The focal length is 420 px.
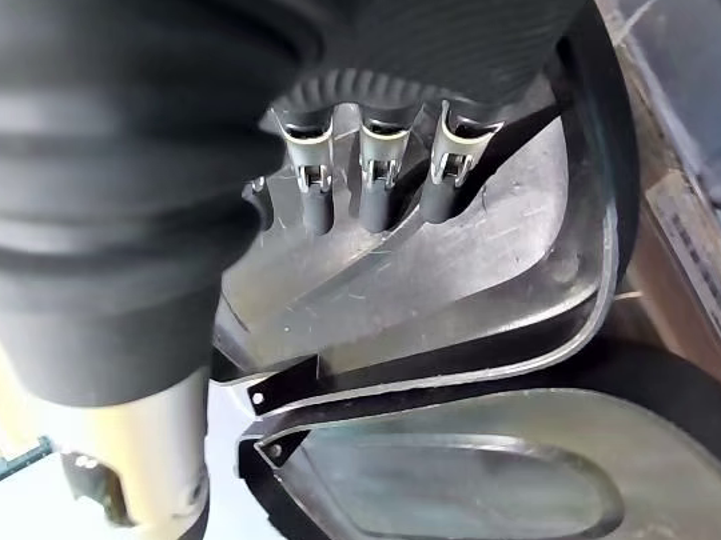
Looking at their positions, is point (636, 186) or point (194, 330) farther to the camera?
point (636, 186)

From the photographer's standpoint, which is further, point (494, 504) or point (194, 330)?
point (494, 504)

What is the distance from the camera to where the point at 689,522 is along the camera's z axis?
0.476 feet

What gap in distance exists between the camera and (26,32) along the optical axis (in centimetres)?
3.6

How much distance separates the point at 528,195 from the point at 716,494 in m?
0.109

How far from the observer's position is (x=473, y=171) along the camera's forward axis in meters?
0.139

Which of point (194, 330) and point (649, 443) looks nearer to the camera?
point (194, 330)

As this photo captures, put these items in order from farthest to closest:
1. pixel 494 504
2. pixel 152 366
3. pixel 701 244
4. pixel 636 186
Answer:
pixel 494 504
pixel 701 244
pixel 636 186
pixel 152 366

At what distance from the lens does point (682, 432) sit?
11.5 cm

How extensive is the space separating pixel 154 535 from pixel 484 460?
0.491 ft

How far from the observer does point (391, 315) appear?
177mm

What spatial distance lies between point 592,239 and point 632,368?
0.043m

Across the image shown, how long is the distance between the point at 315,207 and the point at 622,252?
104 mm

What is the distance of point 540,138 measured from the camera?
121 millimetres

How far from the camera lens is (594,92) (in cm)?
10.7

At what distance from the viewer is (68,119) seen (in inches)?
1.57

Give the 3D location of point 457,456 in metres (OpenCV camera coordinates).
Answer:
(0.046, 0.089, 0.200)

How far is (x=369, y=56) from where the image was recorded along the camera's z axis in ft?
0.216

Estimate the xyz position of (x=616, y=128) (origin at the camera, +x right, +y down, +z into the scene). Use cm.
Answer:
(6.4, -3.5, 10.8)

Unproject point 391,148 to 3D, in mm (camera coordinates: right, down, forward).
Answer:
(10, -38, 134)

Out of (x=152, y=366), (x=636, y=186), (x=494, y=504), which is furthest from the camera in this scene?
(x=494, y=504)

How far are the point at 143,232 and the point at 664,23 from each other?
23.2 centimetres

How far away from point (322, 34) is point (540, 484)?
18.9cm
